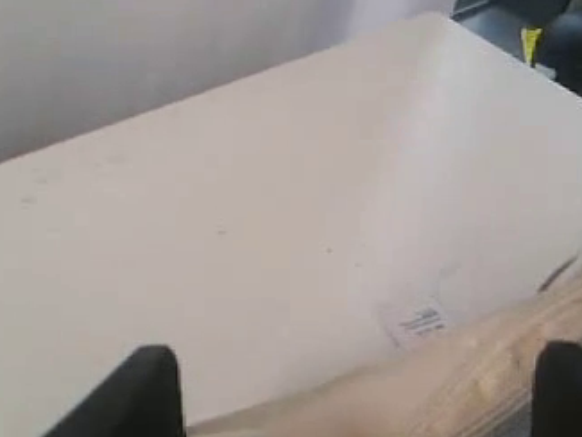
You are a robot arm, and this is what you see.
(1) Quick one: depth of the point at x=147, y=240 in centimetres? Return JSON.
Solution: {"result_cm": 57.1}
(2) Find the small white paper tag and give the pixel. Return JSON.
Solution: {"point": [414, 321]}
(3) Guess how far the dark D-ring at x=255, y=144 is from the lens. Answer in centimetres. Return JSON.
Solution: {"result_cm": null}
